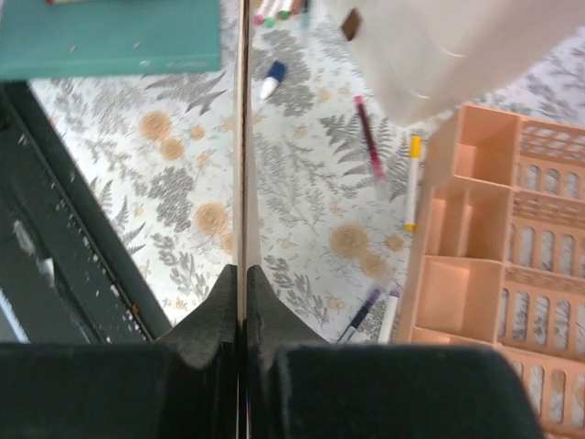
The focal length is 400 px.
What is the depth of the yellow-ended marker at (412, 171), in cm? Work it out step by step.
True size ≈ 12.2 cm
Edges: (409, 231), (415, 136)
Apparent size = √((415 - 409)² + (231 - 136)²) = 95 px
Depth = focal length × true size / apparent size = 400 × 12.2 / 95 = 51.4 cm
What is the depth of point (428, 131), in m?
0.51
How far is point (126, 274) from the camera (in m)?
0.49
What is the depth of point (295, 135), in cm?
51.3
